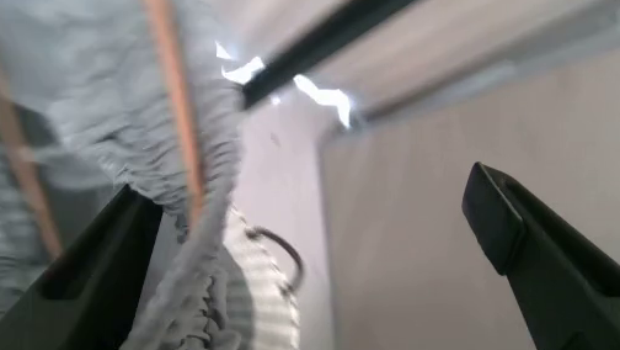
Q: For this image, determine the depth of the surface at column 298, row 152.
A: approx. 5.2 ft
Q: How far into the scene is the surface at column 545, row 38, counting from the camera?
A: approx. 4.0 ft
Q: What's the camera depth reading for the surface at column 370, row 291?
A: approx. 4.5 ft
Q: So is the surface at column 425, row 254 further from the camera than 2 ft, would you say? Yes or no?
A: yes
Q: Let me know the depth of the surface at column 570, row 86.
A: approx. 3.5 ft
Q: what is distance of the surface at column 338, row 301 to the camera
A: approx. 4.8 ft
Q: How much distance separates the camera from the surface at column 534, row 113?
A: approx. 3.7 ft
